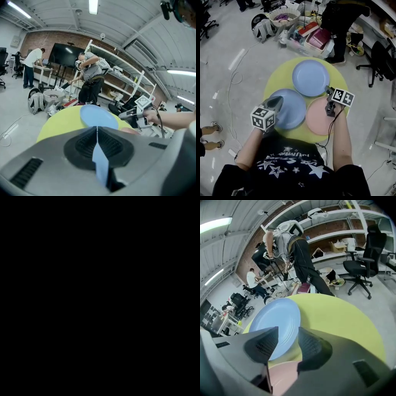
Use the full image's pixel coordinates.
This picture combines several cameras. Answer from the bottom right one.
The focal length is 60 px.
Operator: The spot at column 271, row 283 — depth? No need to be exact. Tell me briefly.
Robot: The spot at column 271, row 283 has a depth from the camera of 266 centimetres.
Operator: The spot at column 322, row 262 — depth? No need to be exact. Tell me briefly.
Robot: The spot at column 322, row 262 has a depth from the camera of 158 centimetres.
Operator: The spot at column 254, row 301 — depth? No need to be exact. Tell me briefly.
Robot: The spot at column 254, row 301 has a depth from the camera of 268 centimetres.
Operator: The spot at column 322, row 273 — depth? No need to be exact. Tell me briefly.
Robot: The spot at column 322, row 273 has a depth from the camera of 134 centimetres.
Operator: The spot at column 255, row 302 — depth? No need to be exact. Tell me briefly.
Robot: The spot at column 255, row 302 has a depth from the camera of 256 centimetres.
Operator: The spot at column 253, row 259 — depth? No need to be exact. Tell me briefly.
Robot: The spot at column 253, row 259 has a depth from the camera of 150 centimetres.
